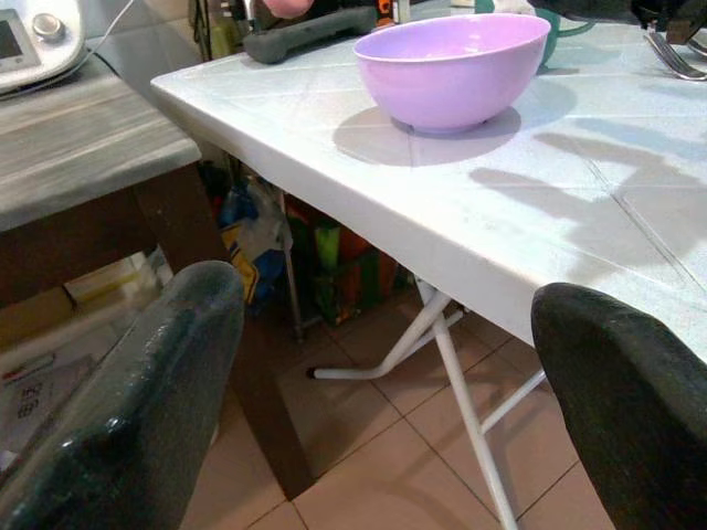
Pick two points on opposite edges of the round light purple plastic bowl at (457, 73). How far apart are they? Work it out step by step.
True span ≈ 12.4 cm
Endpoints: (366, 86), (539, 62)
Span in pixels = √((539 − 366)² + (86 − 62)²) = 175 px
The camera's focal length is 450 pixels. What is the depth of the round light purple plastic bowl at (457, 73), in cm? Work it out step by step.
Distance from the camera = focal length × true span / span in pixels = 450 × 12.4 / 175 = 31.9 cm
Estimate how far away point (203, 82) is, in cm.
60.2
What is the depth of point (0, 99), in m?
0.630
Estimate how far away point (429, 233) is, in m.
0.255
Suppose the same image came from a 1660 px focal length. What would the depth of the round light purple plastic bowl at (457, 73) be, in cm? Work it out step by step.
Distance from the camera = focal length × true span / span in pixels = 1660 × 12.4 / 175 = 117.6 cm
